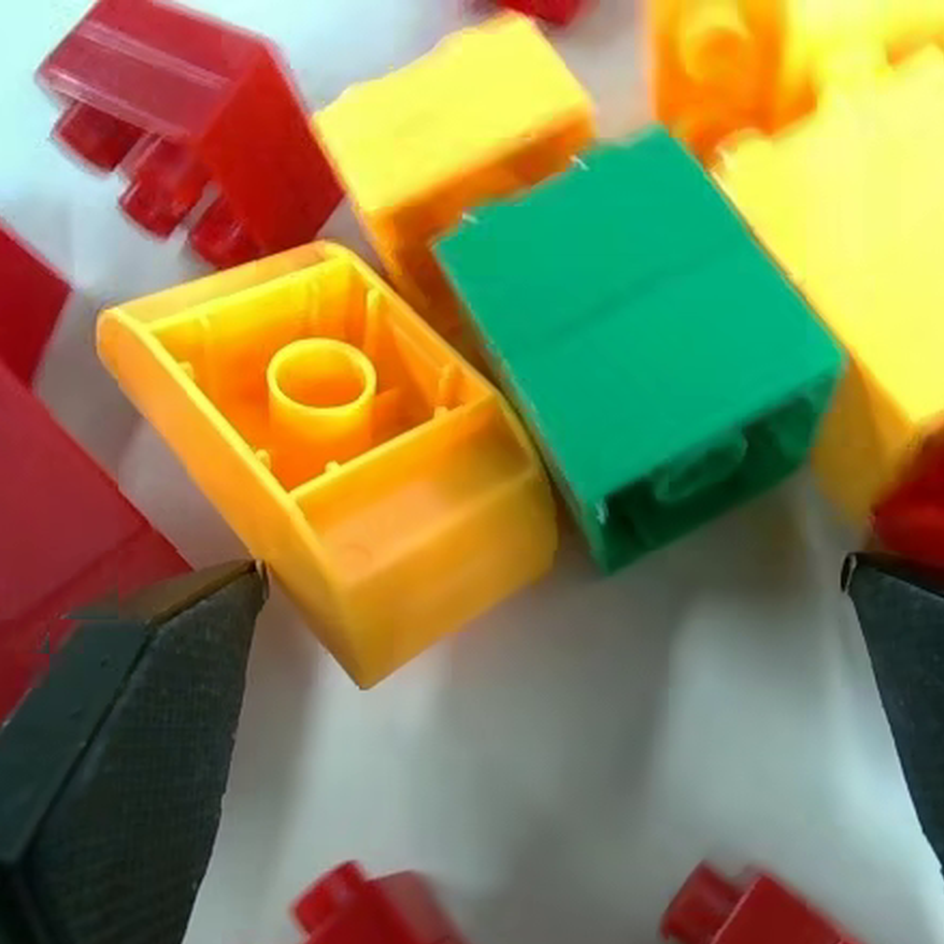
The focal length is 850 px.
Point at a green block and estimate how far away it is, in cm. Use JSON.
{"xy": [656, 353], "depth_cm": 8.9}
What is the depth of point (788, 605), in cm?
11.0
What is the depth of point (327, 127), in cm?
11.2
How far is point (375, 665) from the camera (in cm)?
9.6
